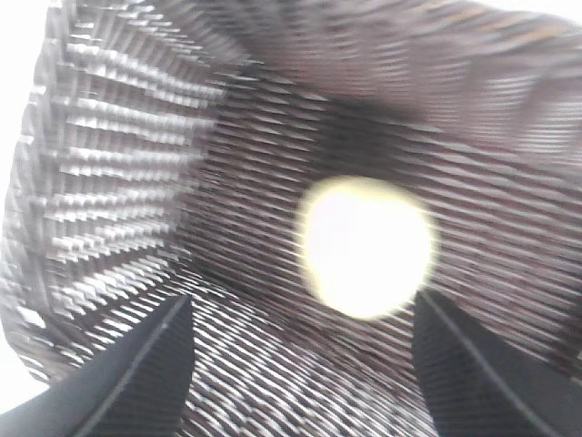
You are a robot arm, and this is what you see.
### depth check: the surface at (420,351) beyond the surface at (458,333)?
[A] Yes [B] No
A

### Can you tell me whether the surface at (567,195) or the surface at (149,392) is closer to the camera?
[A] the surface at (567,195) [B] the surface at (149,392)
B

### what's the real distance the surface at (567,195) to the surface at (500,258)
[A] 25 mm [B] 36 mm
B

